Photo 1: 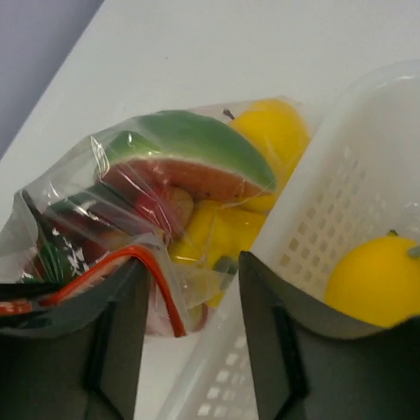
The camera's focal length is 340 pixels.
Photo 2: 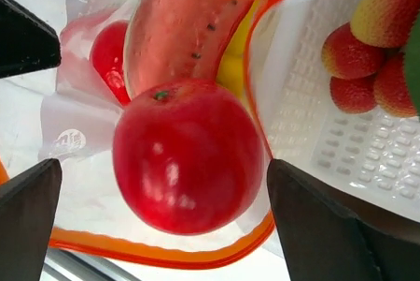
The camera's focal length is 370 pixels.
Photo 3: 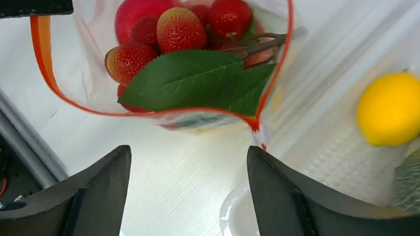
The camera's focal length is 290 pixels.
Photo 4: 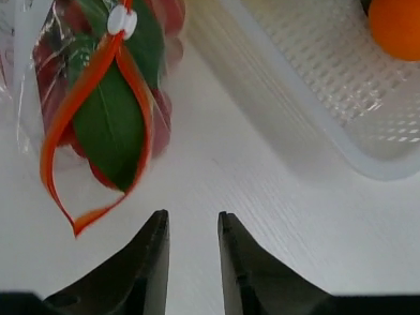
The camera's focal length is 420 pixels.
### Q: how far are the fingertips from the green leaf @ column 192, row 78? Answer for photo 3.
My estimate: 0.045 m.

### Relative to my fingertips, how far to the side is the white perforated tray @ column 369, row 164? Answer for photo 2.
Around 0.164 m right.

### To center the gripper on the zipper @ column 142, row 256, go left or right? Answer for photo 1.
Pretty sure it's left.

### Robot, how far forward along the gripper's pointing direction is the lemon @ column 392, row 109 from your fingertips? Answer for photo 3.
The lemon @ column 392, row 109 is 0.116 m ahead.

